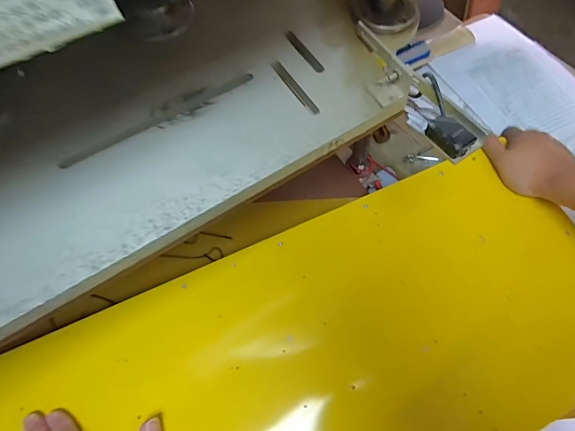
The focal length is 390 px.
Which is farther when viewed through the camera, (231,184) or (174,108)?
(174,108)

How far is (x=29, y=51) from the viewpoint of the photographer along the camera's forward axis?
0.158 meters

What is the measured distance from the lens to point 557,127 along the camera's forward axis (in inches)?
23.68

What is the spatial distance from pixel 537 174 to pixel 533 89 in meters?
0.305

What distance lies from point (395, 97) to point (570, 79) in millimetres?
569

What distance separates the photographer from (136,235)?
0.274 metres

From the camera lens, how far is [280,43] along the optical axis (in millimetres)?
335

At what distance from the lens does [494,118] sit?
63.2 centimetres

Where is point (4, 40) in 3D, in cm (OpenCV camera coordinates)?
(-10.1, -6.4, 15.0)

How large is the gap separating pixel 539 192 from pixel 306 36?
33.3cm

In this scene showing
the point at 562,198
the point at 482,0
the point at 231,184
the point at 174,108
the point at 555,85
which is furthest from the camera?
the point at 482,0

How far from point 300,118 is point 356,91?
0.052 metres

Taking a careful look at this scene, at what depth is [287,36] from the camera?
1.109ft

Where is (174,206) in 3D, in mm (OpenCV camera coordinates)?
(-76, -8, 279)

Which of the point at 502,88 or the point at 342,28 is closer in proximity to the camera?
the point at 342,28

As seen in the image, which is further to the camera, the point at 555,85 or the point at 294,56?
the point at 555,85

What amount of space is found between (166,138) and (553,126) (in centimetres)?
62.6

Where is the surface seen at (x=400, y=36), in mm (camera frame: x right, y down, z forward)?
(105, -168, 342)

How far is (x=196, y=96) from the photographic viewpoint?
31.8cm

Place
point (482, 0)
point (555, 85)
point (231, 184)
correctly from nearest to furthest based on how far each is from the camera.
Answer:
1. point (231, 184)
2. point (555, 85)
3. point (482, 0)

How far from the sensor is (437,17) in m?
0.758

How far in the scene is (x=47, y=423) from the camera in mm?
416

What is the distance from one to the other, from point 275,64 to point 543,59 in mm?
616
